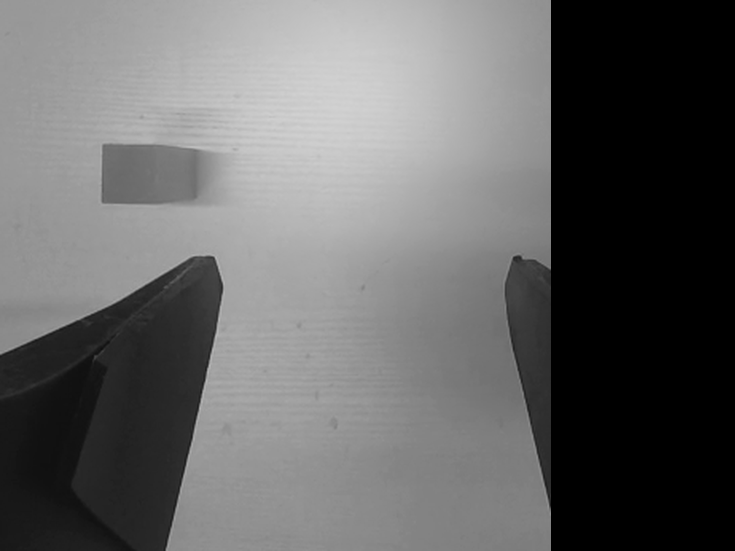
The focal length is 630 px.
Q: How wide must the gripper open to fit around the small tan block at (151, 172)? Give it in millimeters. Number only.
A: 25
